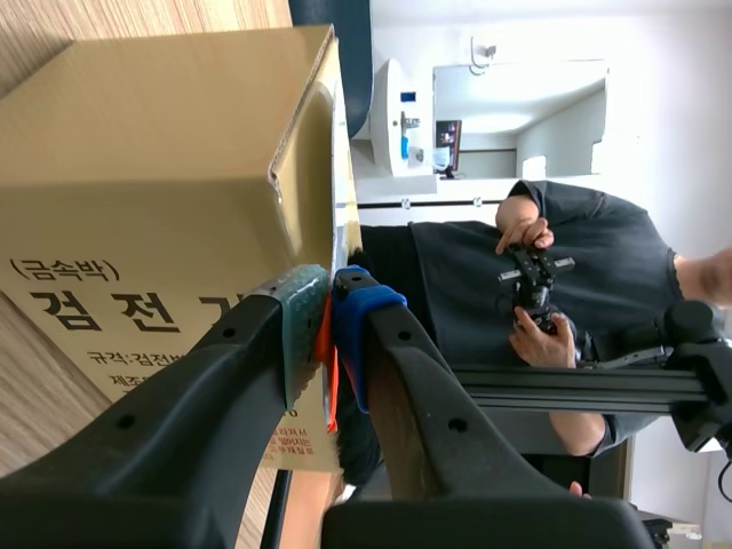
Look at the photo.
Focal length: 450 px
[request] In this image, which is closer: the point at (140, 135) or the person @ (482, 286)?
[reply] The point at (140, 135).
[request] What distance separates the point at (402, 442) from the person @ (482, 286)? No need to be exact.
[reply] 89 cm.
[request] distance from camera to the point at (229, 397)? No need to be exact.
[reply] 8 cm.
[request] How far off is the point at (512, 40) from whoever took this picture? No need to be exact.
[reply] 229 cm.
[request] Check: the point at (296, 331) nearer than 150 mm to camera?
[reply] Yep.
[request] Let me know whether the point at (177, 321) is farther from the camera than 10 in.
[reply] Nope.
